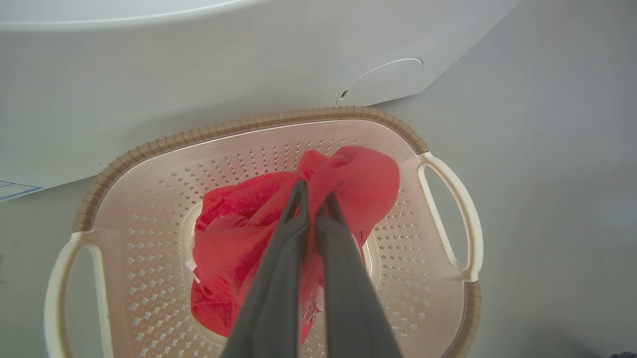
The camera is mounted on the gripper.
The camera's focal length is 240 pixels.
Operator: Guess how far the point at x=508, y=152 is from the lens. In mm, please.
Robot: approx. 431 millimeters
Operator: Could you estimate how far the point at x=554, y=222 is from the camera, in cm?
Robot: approx. 41.0 centimeters
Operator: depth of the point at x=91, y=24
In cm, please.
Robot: approx. 12.8 centimeters
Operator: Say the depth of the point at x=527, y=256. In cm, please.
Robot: approx. 38.9 centimeters
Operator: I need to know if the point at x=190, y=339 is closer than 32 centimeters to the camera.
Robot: yep
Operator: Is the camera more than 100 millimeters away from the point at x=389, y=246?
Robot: yep
